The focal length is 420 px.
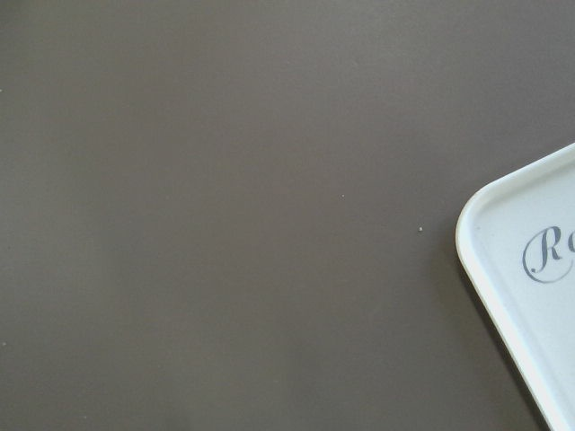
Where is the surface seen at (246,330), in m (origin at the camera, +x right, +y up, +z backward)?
(-0.028, -0.079, -0.279)

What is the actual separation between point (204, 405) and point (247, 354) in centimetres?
4.8

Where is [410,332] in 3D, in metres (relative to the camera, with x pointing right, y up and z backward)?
(0.073, -0.071, -0.250)

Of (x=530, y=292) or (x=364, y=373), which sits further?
(x=364, y=373)

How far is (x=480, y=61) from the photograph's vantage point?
0.835 feet

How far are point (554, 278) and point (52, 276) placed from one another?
350 millimetres

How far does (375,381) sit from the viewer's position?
25.3cm

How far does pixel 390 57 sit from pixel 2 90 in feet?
1.100

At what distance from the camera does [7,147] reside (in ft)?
1.175

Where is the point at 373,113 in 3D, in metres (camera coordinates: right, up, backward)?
(0.055, 0.065, -0.270)

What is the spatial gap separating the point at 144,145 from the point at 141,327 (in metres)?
0.136

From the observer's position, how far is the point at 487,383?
9.26 inches

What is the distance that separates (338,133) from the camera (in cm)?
27.5

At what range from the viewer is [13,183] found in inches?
13.86

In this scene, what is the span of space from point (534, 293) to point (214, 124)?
0.760 ft

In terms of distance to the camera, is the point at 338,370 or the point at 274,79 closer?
the point at 338,370

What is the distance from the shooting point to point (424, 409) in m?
0.243

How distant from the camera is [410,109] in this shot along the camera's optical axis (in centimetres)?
26.4

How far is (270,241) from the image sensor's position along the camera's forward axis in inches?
11.07

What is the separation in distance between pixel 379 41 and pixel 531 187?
131mm
